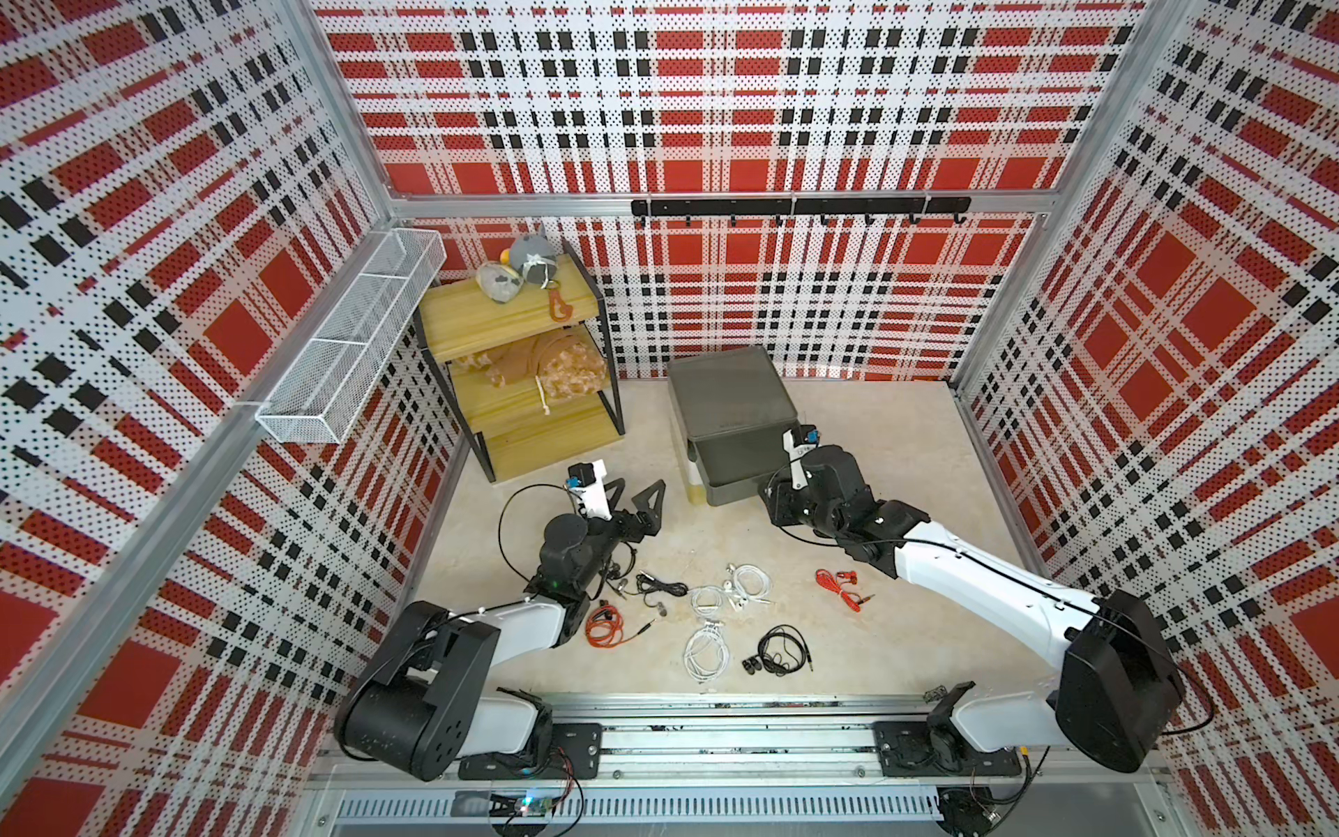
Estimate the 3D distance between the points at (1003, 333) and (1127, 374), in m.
0.345
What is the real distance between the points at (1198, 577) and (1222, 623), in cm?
6.0
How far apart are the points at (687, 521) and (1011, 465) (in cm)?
70.7
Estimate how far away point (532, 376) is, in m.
0.947
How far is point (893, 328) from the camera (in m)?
1.184
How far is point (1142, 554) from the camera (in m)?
0.775
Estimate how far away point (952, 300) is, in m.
1.109
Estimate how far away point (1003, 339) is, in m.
1.123
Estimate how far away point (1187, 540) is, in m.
0.705
